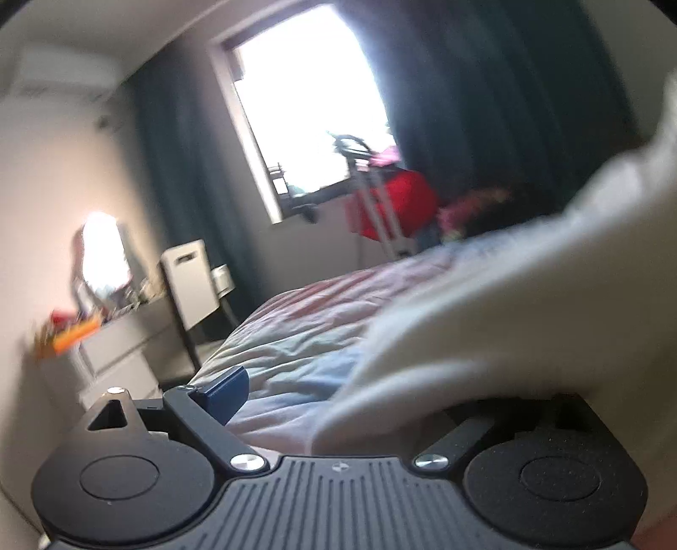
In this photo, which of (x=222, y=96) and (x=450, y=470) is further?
(x=222, y=96)

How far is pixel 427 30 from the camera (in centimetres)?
123.9

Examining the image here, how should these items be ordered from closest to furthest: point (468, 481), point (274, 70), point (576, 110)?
point (468, 481)
point (576, 110)
point (274, 70)

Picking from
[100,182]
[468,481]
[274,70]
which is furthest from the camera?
[274,70]

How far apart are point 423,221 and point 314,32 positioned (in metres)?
1.469

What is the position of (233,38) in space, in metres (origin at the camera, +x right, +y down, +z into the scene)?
(-0.755, -1.796, 1.588)

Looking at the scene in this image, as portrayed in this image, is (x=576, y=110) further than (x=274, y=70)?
No

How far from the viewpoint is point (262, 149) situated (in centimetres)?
184.1

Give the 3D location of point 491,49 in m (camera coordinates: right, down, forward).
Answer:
(0.816, -1.322, 1.186)

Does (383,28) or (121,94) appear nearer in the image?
(383,28)

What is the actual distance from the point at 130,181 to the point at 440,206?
1.879 meters

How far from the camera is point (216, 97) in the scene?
1.674 metres

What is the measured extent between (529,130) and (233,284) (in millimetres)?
1950

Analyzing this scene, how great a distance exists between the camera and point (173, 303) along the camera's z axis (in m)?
1.229

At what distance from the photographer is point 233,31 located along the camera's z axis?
4.990 feet

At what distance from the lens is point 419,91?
4.506ft

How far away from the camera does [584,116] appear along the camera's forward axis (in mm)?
1149

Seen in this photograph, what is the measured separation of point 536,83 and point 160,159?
2.367 metres

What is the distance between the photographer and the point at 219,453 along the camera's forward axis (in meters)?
0.063

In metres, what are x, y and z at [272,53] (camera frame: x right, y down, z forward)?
(-0.456, -1.601, 1.625)

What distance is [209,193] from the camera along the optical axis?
1809mm

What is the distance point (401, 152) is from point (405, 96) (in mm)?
318

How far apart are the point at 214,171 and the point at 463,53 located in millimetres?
1635
